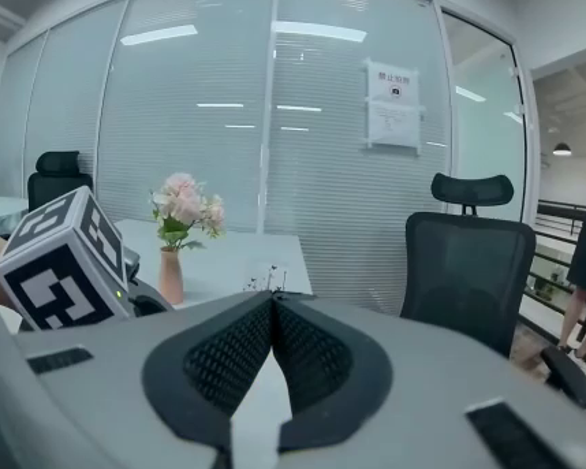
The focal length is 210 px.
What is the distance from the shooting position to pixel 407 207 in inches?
43.97

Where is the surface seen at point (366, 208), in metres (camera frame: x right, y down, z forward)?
(0.404, -0.132, 1.102)

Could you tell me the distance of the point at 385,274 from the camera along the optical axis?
121.8cm

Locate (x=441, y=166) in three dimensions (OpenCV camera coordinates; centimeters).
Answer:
(90.0, -36.4, 106.1)

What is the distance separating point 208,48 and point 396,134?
117.1 centimetres

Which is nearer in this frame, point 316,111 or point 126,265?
point 126,265

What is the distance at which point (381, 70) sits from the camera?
2.884 feet

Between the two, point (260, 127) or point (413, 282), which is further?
point (260, 127)

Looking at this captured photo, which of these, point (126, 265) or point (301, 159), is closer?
point (126, 265)

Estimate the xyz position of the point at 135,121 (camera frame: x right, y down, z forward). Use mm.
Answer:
(-920, -629, 877)

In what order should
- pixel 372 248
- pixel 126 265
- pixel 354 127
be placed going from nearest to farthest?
pixel 126 265, pixel 354 127, pixel 372 248

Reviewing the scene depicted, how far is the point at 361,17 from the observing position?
776mm

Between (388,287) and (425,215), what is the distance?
1.955ft

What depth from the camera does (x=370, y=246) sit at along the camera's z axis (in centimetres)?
116.3

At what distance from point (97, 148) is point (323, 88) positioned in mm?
1448

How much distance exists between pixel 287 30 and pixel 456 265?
1.389 m

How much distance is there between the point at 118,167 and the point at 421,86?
1.899 m

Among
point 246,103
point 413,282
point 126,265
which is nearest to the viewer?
point 126,265

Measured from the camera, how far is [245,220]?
42.23 inches

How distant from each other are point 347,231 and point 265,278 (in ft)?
2.628

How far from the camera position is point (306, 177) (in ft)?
3.393

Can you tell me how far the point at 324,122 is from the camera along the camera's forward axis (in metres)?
0.958

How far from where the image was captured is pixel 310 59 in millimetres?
851
